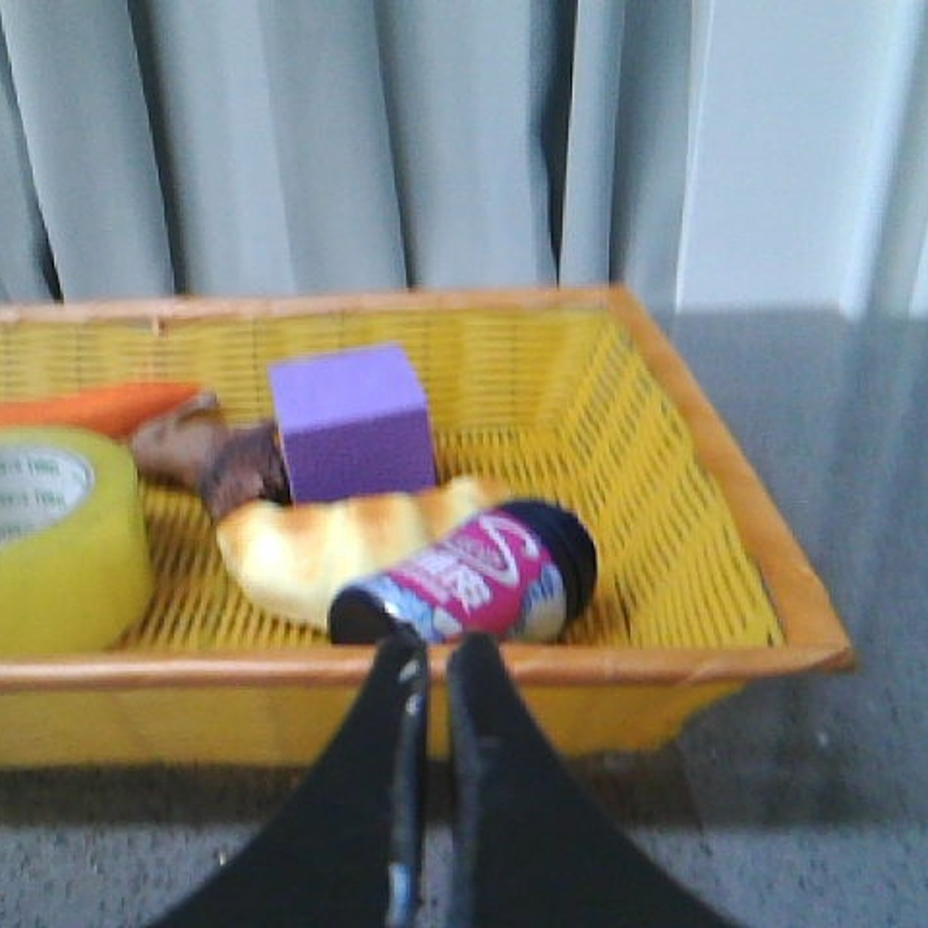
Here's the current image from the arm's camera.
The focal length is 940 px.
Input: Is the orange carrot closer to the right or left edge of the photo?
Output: left
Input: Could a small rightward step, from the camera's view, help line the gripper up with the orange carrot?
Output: no
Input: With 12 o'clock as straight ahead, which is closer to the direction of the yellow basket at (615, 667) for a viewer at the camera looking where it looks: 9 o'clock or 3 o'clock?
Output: 3 o'clock
